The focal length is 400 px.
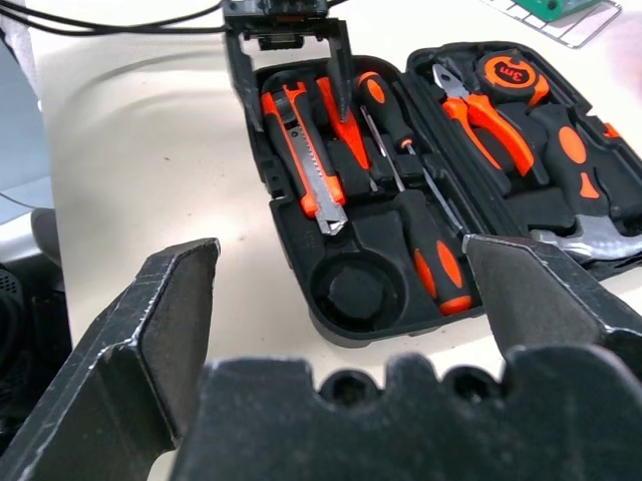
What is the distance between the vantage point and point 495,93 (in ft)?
1.067

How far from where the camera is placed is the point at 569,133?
30.4 cm

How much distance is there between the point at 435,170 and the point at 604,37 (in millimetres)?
323

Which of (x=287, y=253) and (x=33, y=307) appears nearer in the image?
(x=287, y=253)

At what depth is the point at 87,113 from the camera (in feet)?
1.021

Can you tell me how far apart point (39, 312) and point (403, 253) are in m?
0.289

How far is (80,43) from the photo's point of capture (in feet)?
1.161

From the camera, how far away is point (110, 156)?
290 millimetres

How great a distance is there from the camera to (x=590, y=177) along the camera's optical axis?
283 millimetres

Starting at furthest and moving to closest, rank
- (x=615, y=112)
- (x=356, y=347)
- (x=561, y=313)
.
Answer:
1. (x=615, y=112)
2. (x=356, y=347)
3. (x=561, y=313)

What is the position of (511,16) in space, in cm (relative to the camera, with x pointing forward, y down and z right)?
(43.8, -24.7, 21.1)

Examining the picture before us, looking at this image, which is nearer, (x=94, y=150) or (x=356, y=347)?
(x=356, y=347)

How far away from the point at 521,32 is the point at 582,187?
238 millimetres

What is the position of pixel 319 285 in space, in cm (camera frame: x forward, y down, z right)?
(23.2, 2.6, 0.0)

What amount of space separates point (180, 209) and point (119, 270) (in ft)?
0.179

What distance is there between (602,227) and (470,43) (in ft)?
0.659

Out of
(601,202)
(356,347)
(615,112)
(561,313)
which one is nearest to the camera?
(561,313)

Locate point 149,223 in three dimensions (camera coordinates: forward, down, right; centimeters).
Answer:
(26.0, -1.0, -11.2)

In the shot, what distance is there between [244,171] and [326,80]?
10.4 centimetres

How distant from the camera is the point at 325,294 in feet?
0.753

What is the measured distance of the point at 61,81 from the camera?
12.91 inches

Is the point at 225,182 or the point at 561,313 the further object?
the point at 225,182

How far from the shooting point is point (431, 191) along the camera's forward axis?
275mm
